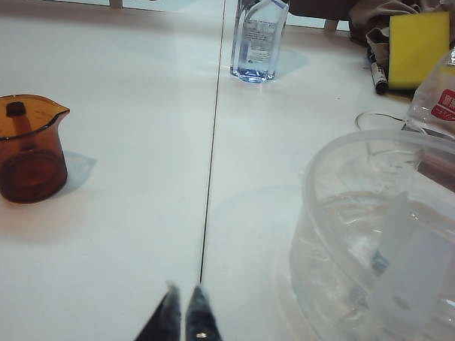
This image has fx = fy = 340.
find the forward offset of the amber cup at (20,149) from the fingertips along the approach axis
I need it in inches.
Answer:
around 5.2 inches
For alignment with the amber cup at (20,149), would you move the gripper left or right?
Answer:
left
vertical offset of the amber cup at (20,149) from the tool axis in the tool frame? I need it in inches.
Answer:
1.2 inches down
